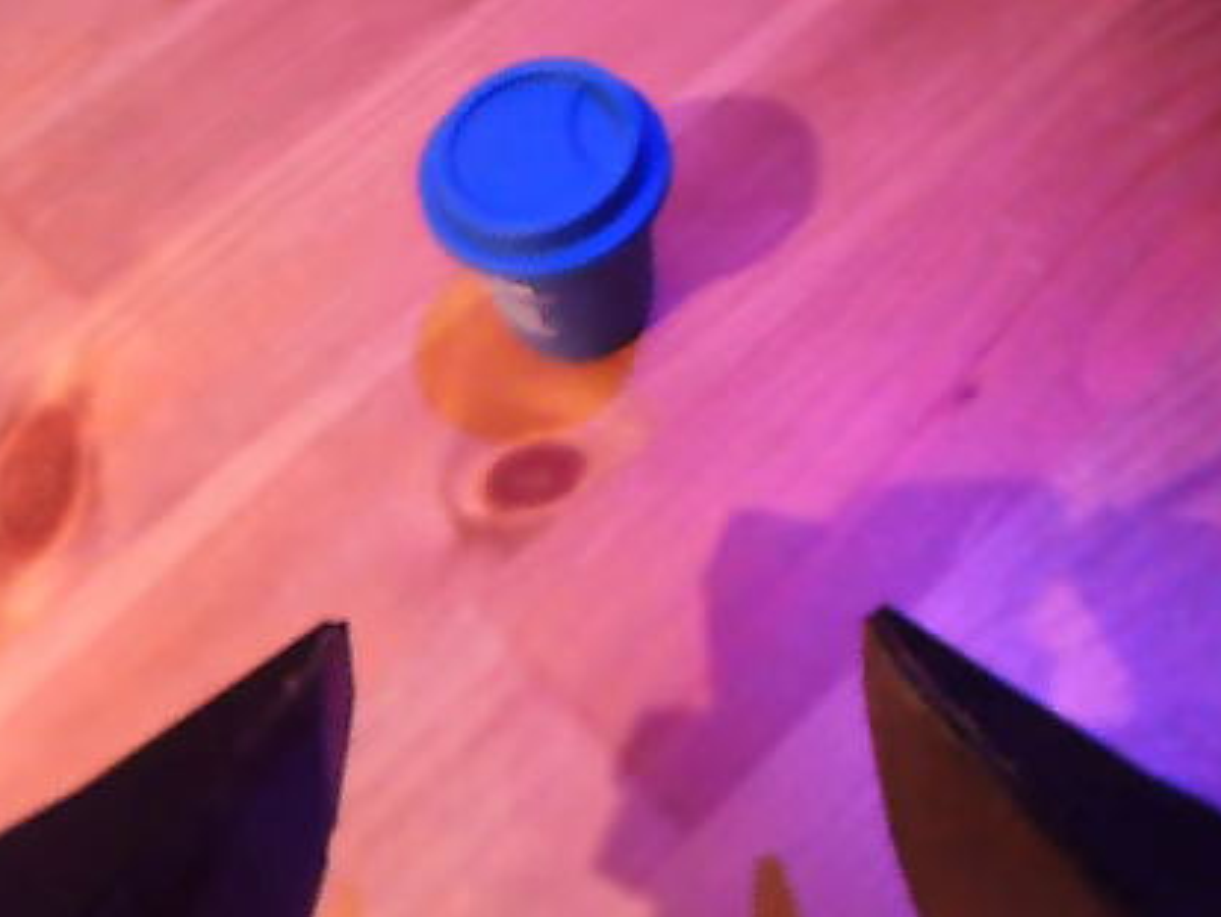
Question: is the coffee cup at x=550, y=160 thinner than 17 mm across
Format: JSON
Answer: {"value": false}

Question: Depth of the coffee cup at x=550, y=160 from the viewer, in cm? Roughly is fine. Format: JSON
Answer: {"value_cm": 18}

